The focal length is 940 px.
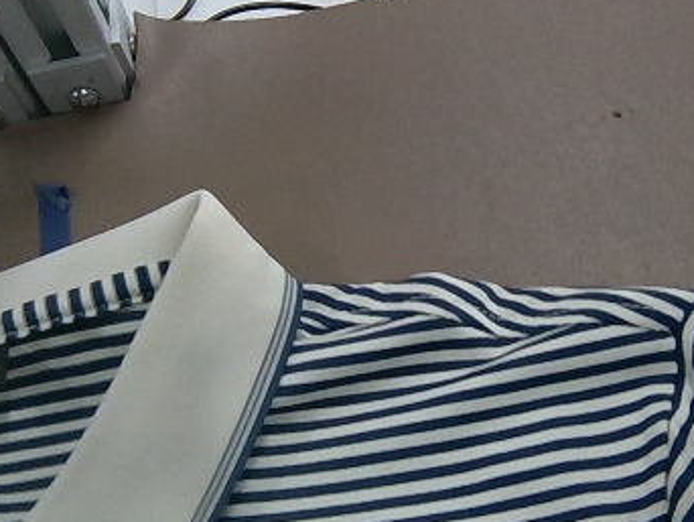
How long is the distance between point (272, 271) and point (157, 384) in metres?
0.046

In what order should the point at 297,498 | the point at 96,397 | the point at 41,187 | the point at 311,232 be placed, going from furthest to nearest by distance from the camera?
the point at 41,187, the point at 311,232, the point at 96,397, the point at 297,498

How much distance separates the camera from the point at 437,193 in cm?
29.6

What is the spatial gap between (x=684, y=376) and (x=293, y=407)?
106mm

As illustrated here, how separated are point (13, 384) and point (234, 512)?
0.253ft

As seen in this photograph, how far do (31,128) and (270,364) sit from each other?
0.433 ft

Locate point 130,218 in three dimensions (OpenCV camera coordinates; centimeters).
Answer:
(-7.0, -1.4, 30.7)

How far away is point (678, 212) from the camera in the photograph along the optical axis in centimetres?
27.9

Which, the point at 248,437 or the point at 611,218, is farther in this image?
the point at 611,218

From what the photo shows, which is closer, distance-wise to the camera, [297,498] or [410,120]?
[297,498]

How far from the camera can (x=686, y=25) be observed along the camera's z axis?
31.7 centimetres

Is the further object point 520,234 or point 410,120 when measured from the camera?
point 410,120

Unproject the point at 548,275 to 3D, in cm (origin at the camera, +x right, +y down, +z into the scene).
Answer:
(6.0, 0.4, 27.5)

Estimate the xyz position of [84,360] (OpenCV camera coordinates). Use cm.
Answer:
(-7.5, 2.8, 27.4)

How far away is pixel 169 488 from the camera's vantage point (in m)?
0.248

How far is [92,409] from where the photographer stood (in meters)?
0.274

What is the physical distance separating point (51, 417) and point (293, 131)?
11.9cm

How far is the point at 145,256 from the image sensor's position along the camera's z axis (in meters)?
0.277

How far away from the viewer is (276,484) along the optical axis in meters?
0.253

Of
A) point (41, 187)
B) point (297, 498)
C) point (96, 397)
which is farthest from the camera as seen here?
point (41, 187)

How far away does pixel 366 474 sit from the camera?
25.0cm

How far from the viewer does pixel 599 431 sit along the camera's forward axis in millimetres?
247

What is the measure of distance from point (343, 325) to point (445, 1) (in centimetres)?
13.6
